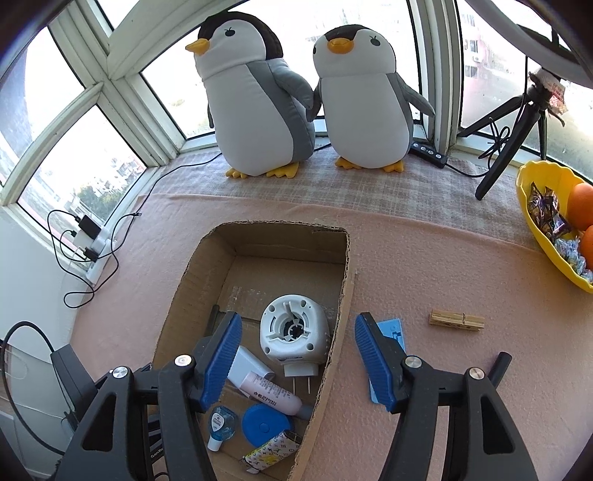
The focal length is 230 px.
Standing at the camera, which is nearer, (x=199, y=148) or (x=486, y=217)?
(x=486, y=217)

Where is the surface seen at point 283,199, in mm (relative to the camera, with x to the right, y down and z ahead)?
(-21, -88, 337)

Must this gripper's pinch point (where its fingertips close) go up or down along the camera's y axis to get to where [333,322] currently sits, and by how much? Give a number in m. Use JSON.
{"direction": "down", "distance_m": 0.026}

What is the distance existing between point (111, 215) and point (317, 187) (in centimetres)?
62.0

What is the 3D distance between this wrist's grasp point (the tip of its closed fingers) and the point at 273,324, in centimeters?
6.1

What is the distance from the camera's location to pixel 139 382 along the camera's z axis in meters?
0.062

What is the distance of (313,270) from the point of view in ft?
0.827

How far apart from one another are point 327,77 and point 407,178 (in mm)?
178

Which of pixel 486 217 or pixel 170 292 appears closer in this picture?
pixel 486 217

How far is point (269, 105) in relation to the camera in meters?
0.274

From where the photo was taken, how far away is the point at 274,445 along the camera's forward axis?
14.0 cm

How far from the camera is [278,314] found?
18.6 centimetres

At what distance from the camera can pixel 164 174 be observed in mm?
557

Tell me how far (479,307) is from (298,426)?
0.214 meters

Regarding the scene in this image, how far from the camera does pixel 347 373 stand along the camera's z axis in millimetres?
193

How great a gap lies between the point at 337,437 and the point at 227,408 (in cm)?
11.4

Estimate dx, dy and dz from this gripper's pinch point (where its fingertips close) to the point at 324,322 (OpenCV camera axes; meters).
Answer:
(0.020, 0.015, 0.046)

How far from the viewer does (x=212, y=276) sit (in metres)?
0.266

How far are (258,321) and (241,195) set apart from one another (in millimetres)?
228

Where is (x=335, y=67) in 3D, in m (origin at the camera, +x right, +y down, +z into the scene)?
(0.045, -0.225, 0.198)

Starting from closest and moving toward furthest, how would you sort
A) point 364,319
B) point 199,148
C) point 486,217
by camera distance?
1. point 364,319
2. point 486,217
3. point 199,148

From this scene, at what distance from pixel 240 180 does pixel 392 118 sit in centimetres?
28.3

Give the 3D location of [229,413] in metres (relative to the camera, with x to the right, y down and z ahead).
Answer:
(-0.067, 0.155, 0.182)

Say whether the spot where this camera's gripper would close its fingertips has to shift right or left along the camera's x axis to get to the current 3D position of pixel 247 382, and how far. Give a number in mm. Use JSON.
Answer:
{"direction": "left", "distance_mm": 43}

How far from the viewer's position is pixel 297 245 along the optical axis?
245 mm

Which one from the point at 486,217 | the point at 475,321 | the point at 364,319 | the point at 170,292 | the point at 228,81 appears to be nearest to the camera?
the point at 364,319

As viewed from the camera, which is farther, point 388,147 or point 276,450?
point 388,147
